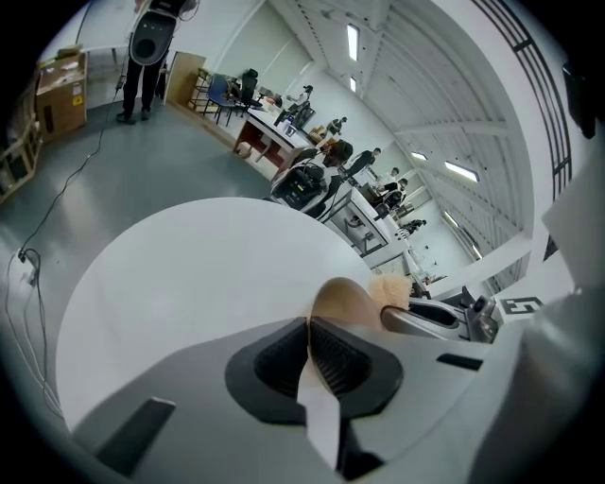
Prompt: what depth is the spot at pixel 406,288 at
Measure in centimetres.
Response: 14.1 centimetres, roughly.

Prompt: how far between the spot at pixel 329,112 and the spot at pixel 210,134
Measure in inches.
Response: ~196.7 inches

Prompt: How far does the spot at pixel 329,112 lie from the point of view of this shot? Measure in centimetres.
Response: Its depth is about 407.1 centimetres.

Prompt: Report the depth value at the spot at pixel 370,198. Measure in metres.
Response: The camera is 2.983 metres from the spot at pixel 370,198.

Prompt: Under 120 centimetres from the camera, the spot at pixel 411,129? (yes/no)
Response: no

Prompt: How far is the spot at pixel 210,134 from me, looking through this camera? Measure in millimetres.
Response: Close to 1198 millimetres.

